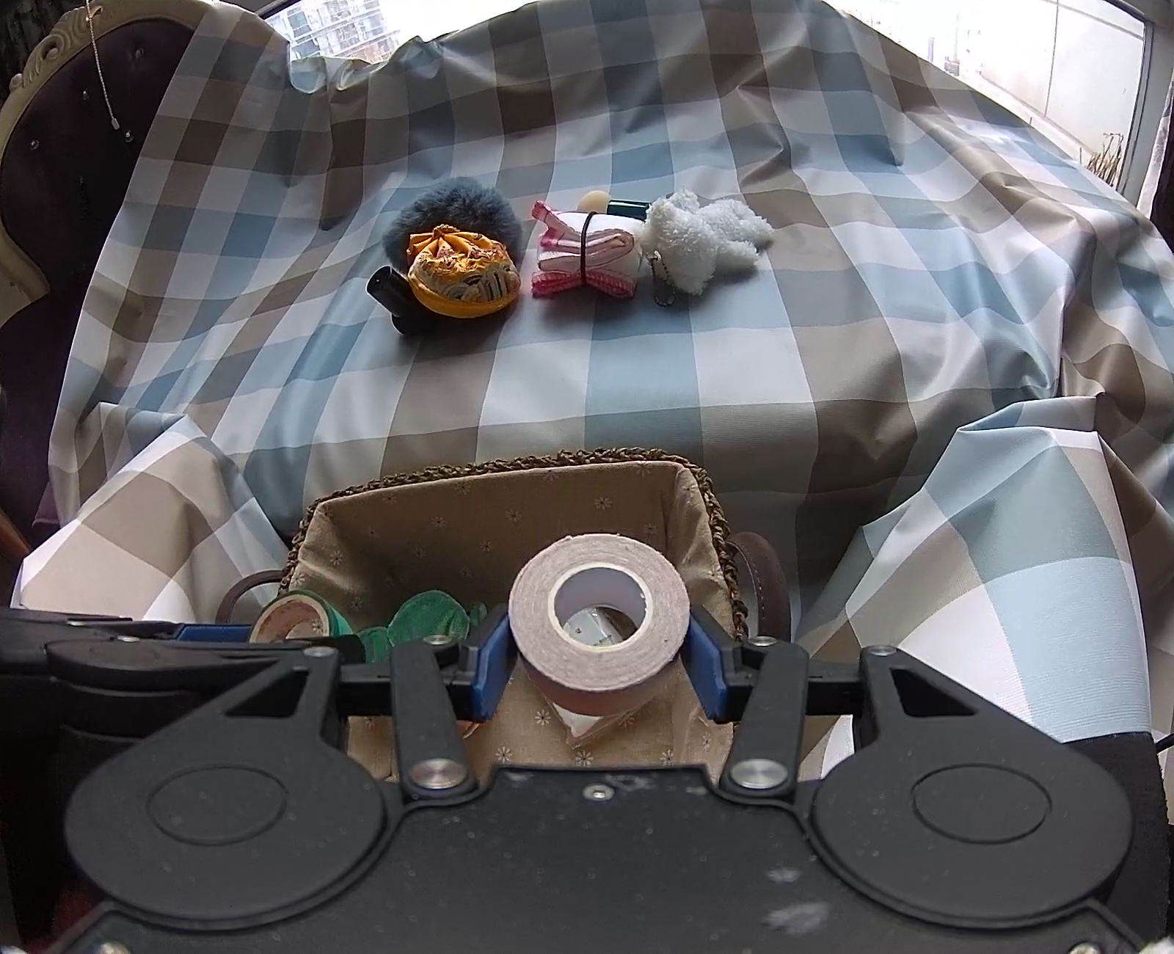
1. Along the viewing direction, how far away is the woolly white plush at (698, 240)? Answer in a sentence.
In camera coordinates, the woolly white plush at (698, 240) has a depth of 321 mm.
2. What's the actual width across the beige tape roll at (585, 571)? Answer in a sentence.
The physical width of the beige tape roll at (585, 571) comes out to 45 mm.
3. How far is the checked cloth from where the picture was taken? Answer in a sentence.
The distance between the lens and the checked cloth is 273 mm.
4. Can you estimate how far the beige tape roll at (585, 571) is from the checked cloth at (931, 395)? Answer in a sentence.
In the real scene, the checked cloth at (931, 395) and the beige tape roll at (585, 571) are separated by 245 mm, point to point.
